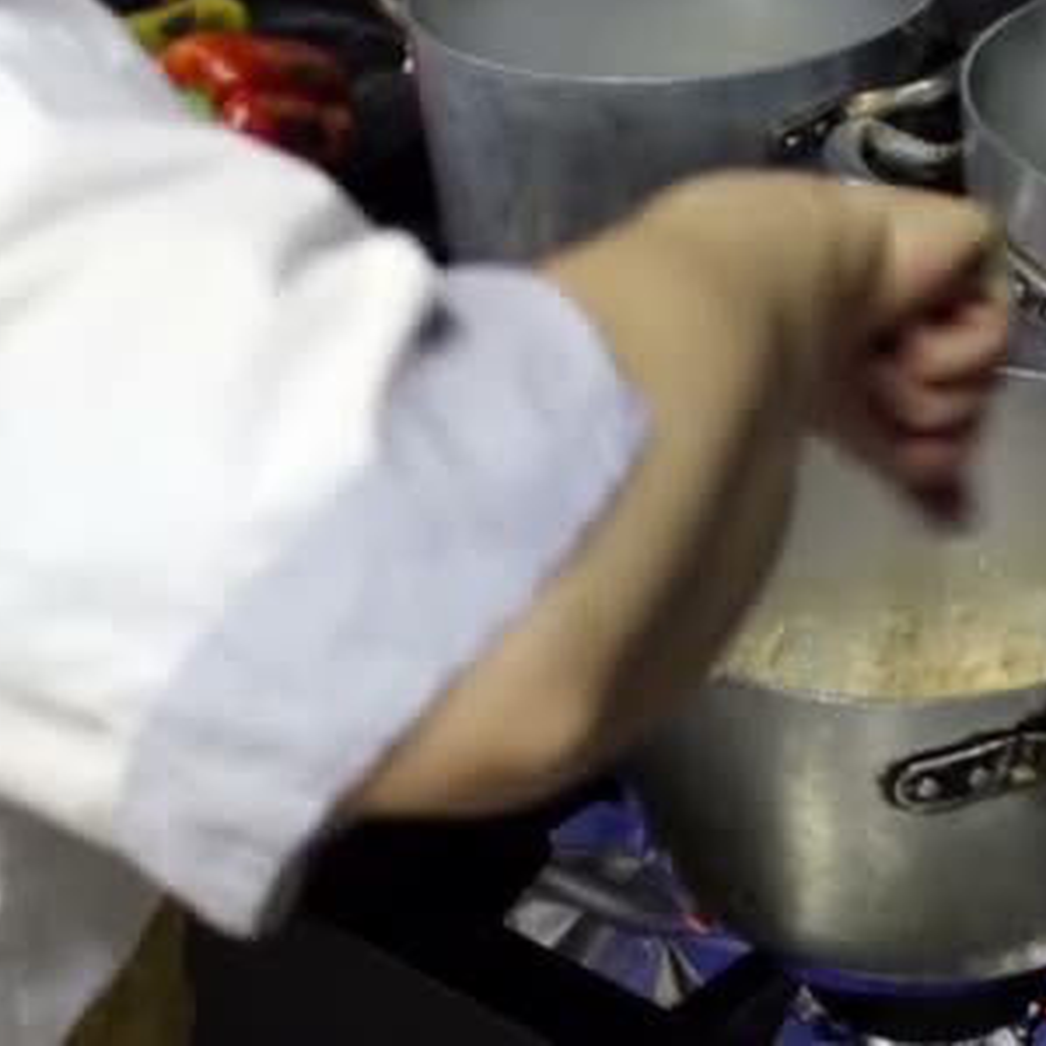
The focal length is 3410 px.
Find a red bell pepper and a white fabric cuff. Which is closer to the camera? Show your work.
Red bell pepper: at (253, 68), depth ≈ 179.8 cm
White fabric cuff: at (383, 592), depth ≈ 87.3 cm
Depths: 87.3 < 179.8
Closer: white fabric cuff
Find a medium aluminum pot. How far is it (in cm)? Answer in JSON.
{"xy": [984, 753], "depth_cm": 114.5}
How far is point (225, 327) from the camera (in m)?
0.87
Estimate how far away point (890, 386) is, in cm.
108.8
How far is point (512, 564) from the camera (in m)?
0.89
